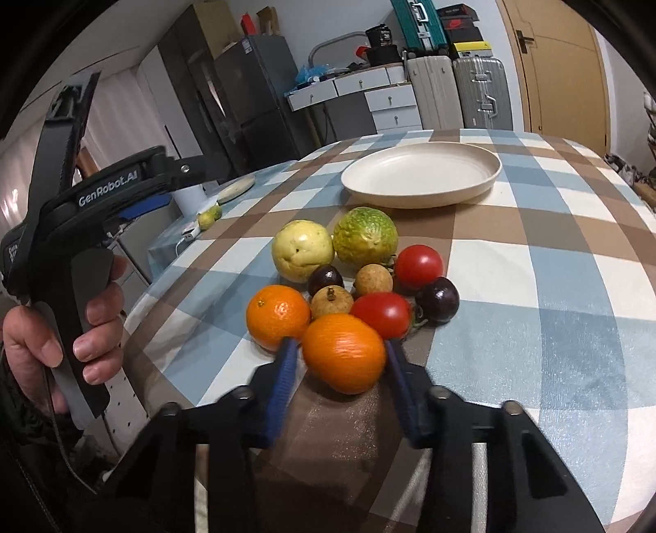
check: width of the yellow guava < 100 millimetres? True or false?
True
Depth estimate for the green speckled fruit, please. Use mm.
Around 158 millimetres
Which is the far one, the yellow guava or the cream plate?
The cream plate
